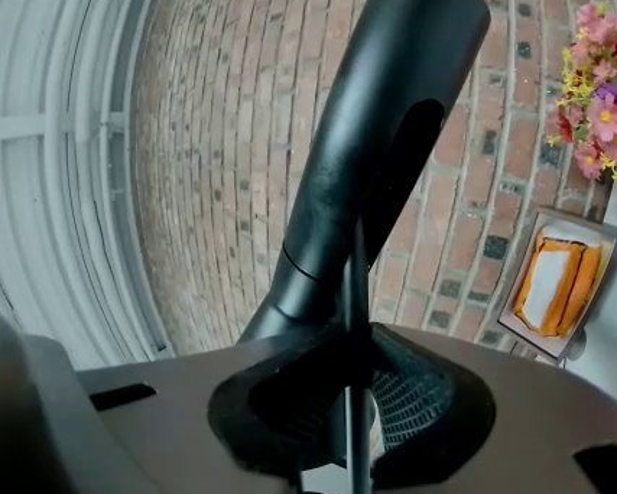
How far does the surface at (229, 327) sit from the tray @ (561, 280)? A rough figure will do. Write numbers in words.
ninety-six centimetres
Estimate depth: the surface at (229, 327). A rough figure will do. Write numbers in words.
eighty-four centimetres
At what distance from the camera does the tray @ (561, 280) appear? A rough figure will do. Write numbers in words.
sixteen centimetres
How far into the scene is the surface at (539, 317), counting from the camera? A rough figure will do. Write numbers in words.
eighteen centimetres
Estimate how far from the lens the surface at (386, 306) is. A rough figure will do. Write numbers in words.
forty-four centimetres
